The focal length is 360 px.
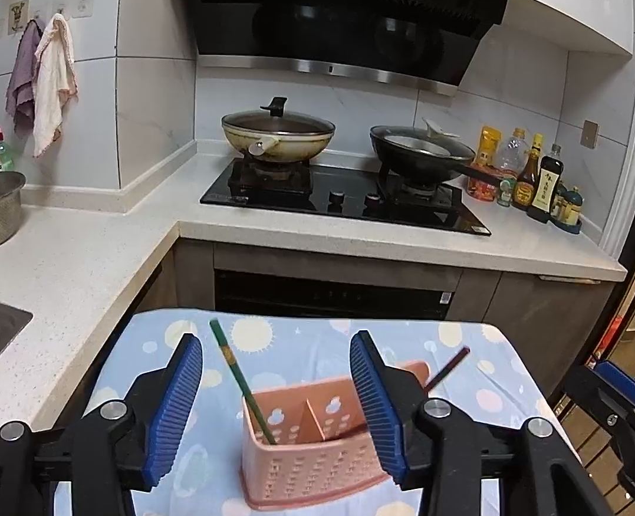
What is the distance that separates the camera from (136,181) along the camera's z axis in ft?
2.571

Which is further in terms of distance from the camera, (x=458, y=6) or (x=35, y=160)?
(x=458, y=6)

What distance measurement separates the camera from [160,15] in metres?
0.718

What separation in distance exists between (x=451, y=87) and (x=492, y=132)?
247 millimetres

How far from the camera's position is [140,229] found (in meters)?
0.681

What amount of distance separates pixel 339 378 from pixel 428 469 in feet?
0.856

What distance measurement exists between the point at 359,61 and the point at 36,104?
3.056 feet

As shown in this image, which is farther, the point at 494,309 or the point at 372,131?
the point at 372,131

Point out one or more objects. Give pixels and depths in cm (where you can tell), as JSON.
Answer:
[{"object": "dotted blue cloth", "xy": [497, 381], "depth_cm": 52.6}, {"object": "green chopstick", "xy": [242, 382], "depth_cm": 27.7}, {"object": "pink utensil caddy", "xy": [312, 441]}]

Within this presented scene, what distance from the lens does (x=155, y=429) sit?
0.071m

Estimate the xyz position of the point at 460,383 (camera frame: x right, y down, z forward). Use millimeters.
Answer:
(229, 197, 518)

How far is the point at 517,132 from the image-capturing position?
1143 millimetres

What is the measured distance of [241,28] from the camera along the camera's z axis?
93.5 centimetres

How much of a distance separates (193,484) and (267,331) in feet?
0.870

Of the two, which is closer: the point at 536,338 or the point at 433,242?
the point at 433,242

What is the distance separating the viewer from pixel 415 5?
0.802 meters

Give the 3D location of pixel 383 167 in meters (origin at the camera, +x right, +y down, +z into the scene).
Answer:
(0.217, -0.289, 1.134)

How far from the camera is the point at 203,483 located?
32.5 centimetres
